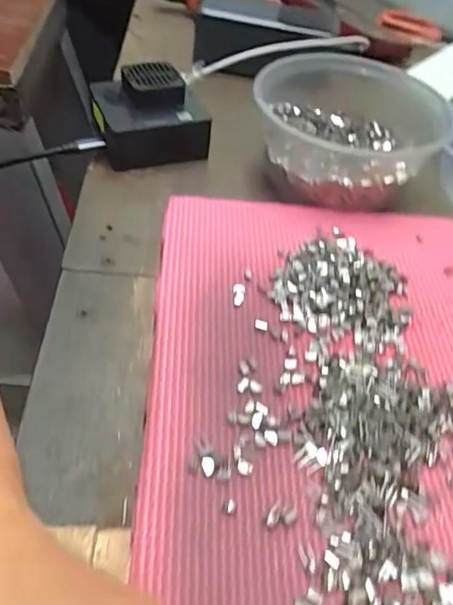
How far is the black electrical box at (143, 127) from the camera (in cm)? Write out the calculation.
Opposite edges: (94, 120), (211, 120)
Real size ≈ 9.0 cm
Apparent size = 211 − 94 = 117 px
Focal length ≈ 530 px
Distance from the camera = focal length × real size / apparent size = 530 × 9.0 / 117 = 40.8 cm
